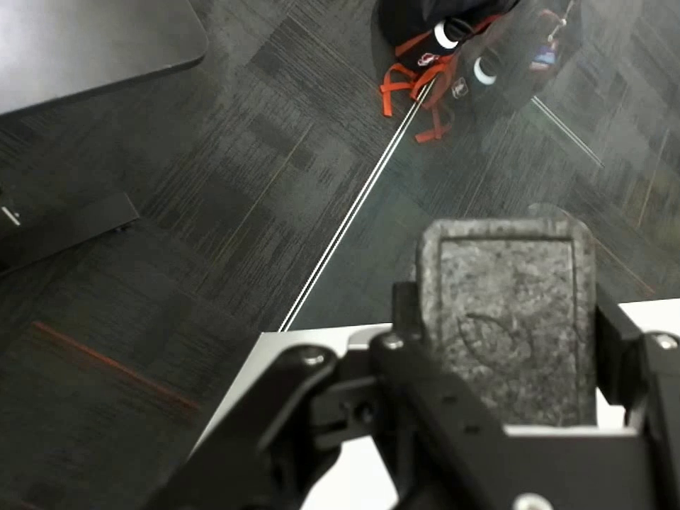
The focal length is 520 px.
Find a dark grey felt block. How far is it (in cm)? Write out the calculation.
Position in the image: (506, 270)
Edge pixels: (423, 317), (593, 316)
Size in the image = √((593 - 423)² + (317 - 316)²) = 170 px
Physical size ≈ 4.7 cm
Depth = focal length · physical size / size in the image = 520 · 4.7 / 170 = 14.4 cm
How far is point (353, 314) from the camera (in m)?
1.507
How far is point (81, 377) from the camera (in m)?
1.150
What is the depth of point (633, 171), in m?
2.294
